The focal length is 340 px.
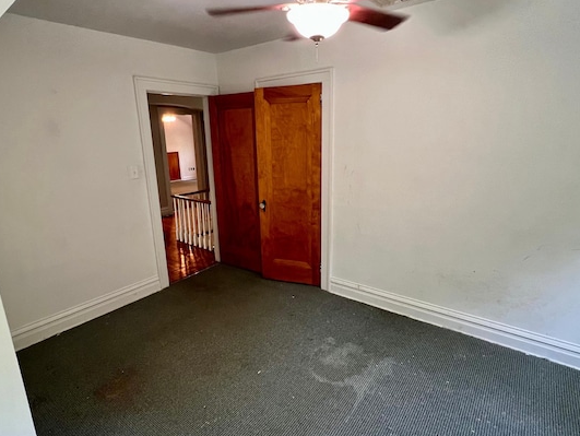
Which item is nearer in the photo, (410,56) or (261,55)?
(410,56)

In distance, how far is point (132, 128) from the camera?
300cm

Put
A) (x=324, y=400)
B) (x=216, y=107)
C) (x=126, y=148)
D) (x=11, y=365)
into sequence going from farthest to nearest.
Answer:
(x=216, y=107) > (x=126, y=148) > (x=324, y=400) > (x=11, y=365)

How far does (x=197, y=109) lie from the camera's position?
6.65 metres

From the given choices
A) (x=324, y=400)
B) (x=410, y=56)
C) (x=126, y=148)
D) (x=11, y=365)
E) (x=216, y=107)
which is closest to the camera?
(x=11, y=365)

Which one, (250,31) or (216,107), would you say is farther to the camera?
(216,107)

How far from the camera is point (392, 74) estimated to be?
2.60 m

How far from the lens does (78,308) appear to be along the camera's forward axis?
283 centimetres

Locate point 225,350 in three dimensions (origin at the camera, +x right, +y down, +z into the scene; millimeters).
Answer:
(-482, 980, 2491)

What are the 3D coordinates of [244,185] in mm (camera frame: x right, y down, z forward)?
(-516, -365, 3730)

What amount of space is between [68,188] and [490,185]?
3181 mm

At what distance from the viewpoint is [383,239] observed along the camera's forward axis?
294 centimetres

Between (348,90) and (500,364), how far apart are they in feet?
7.63

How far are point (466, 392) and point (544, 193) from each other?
1.34 m

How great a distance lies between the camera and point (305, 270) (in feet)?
11.4

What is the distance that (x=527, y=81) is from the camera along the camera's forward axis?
6.97 feet

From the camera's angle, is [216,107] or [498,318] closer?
[498,318]

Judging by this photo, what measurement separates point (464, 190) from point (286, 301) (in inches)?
70.6

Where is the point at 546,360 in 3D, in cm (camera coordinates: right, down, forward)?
(175, 97, 235)

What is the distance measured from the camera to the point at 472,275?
8.43ft

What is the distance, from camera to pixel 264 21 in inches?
101

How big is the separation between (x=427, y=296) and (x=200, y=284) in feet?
7.36

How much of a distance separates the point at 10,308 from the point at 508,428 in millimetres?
3321
